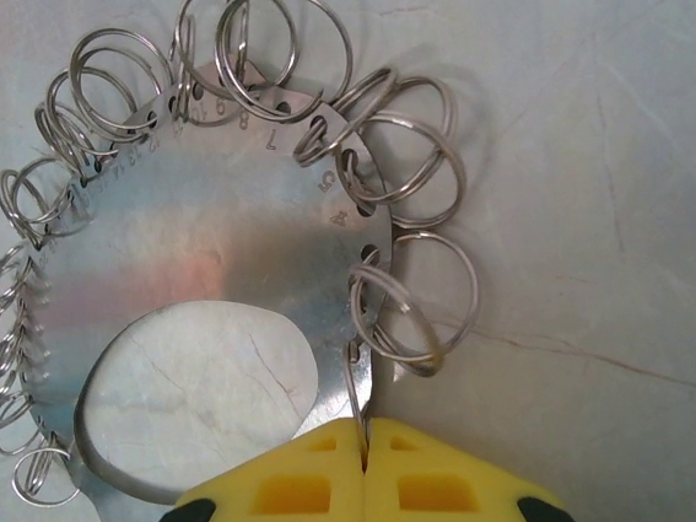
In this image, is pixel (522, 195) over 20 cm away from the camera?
No.
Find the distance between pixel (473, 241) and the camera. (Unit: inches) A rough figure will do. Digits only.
3
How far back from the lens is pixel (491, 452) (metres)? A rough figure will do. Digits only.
0.08
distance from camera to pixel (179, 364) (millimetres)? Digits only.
131
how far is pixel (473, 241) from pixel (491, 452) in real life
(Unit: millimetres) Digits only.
37
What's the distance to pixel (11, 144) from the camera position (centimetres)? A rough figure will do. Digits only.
18
